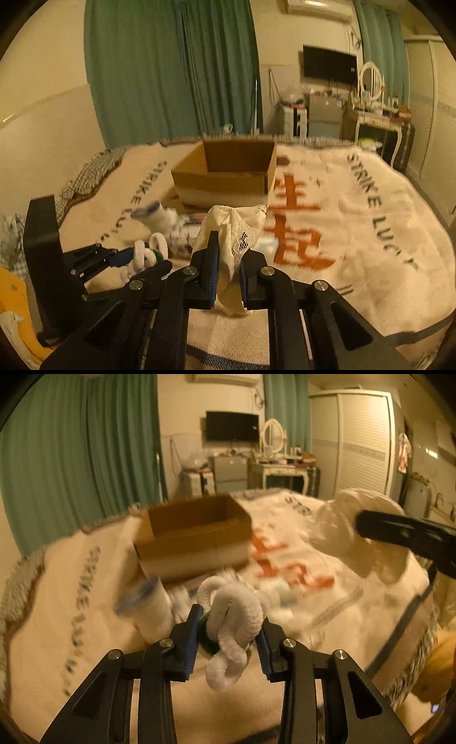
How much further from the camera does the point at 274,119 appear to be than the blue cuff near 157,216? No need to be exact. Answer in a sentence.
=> The point at 274,119 is more remote from the camera than the blue cuff near 157,216 by 179 cm.
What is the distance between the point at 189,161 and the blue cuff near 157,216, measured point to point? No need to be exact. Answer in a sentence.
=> Going straight from the point at 189,161 to the blue cuff near 157,216 covers 21 cm.
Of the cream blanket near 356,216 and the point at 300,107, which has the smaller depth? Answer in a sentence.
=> Of the cream blanket near 356,216 and the point at 300,107, nearest the camera position is the cream blanket near 356,216.
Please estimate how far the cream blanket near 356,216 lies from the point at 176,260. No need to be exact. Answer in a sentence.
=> In the real scene, the cream blanket near 356,216 and the point at 176,260 are separated by 41 cm, point to point.
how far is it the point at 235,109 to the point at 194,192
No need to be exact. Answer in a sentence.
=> Measured in 3D, the distance from the point at 235,109 to the point at 194,192 is 208 cm.
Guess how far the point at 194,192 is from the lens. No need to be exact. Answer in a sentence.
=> The distance between the lens and the point at 194,192 is 39 cm.
